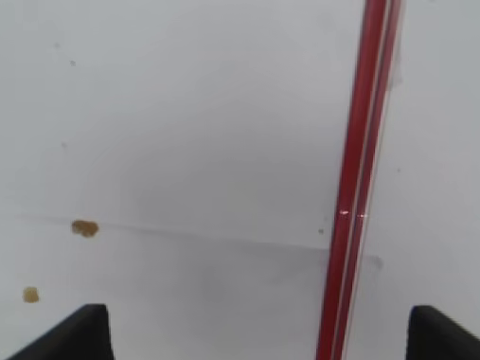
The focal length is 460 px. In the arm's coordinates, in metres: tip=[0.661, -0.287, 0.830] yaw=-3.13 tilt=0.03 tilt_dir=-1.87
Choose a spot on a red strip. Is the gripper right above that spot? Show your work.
Red strip: at (352, 218)
Going straight down, the gripper lands at: (257, 249)
Gap right in the image ≈ 0.035 m
Gap up in the image ≈ 0.012 m
Image right, in the arm's axes = (cos(yaw), sin(yaw)) = (cos(-3.13), sin(-3.13)) = (-1.000, -0.012)
Image up, in the arm's axes = (-sin(yaw), cos(yaw)) = (0.012, -1.000)
Move = gap right × image right + gap up × image up = 0.035 × (-1.000, -0.012) + 0.012 × (0.012, -1.000) = (-0.035, -0.012) m
New position = tip + move = (0.661, -0.287) + (-0.035, -0.012) = (0.626, -0.299) m
Length of the move = √((-0.035)² + (-0.012)²) = 0.037 m
Lined up (within 0.02 m)? 0.037 ≥ 0.02, so no
